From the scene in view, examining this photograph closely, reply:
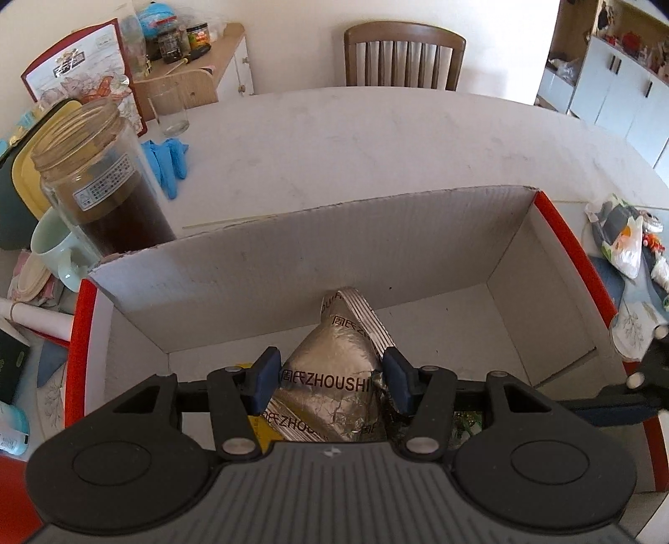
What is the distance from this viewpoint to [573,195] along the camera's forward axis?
1.071 feet

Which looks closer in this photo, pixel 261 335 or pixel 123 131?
pixel 123 131

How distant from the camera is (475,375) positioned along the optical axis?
206 mm

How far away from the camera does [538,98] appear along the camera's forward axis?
7.046ft

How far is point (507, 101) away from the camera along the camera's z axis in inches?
18.77

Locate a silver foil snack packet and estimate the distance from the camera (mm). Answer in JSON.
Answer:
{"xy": [334, 368], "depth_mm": 150}

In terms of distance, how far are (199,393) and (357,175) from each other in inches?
11.73

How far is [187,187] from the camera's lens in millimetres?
337

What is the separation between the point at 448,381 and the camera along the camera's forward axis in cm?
9.2

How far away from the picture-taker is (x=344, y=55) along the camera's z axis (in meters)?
0.846

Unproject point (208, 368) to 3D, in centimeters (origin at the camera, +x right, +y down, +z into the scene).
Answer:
(-9.1, 6.7, 21.5)

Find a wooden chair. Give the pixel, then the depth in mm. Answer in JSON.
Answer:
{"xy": [403, 57], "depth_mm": 904}

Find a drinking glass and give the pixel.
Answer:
[167, 109]

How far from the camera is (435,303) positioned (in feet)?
0.787

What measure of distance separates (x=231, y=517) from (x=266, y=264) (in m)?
0.141

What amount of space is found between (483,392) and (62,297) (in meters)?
0.384

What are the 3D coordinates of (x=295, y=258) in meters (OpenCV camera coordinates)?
(-0.020, -0.011, 0.173)

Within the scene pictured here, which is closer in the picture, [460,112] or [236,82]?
[460,112]

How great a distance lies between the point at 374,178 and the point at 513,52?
126.7 cm

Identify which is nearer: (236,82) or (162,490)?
(162,490)

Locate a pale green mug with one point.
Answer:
(54,247)
